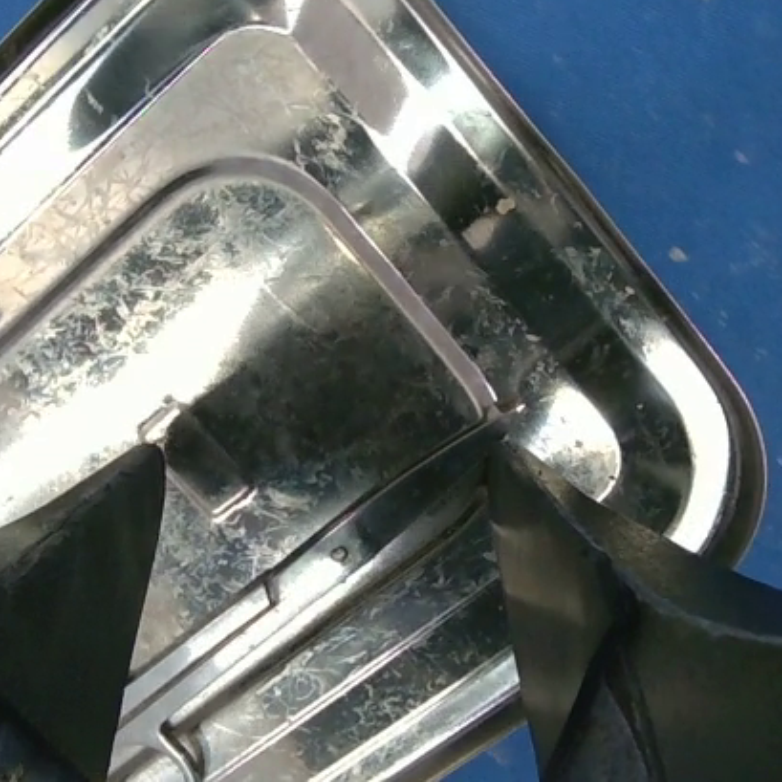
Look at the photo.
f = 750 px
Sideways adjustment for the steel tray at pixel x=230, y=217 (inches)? 0.7 to the left
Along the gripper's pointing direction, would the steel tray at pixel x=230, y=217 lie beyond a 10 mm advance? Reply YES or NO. YES
